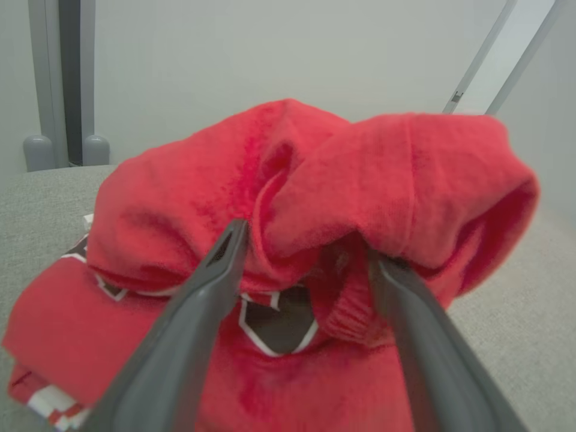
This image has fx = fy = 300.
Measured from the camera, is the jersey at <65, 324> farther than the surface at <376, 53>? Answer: No.
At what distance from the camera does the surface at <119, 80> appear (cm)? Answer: 48.0 cm.
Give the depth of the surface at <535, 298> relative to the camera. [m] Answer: 0.258 m.
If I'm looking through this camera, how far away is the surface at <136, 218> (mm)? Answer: 110 mm.
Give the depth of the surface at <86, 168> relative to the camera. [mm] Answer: 284 mm.
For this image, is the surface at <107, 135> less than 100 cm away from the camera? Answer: Yes.
